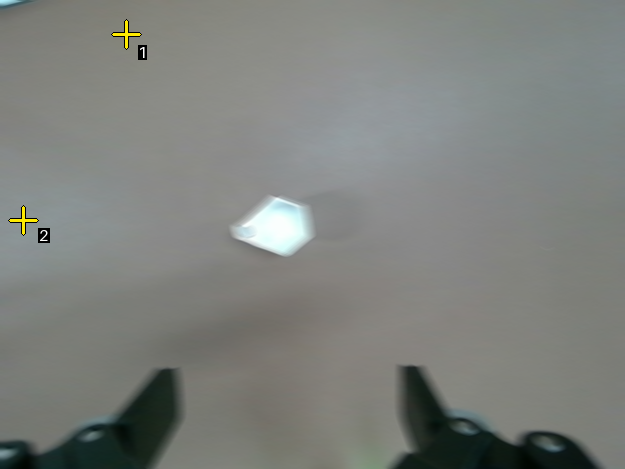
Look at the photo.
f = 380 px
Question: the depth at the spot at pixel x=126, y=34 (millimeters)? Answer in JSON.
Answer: {"value_mm": 596}

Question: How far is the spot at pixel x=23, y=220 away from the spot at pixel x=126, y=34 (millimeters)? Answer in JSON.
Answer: {"value_mm": 357}

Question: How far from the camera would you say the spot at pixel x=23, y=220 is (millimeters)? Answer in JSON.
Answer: {"value_mm": 641}

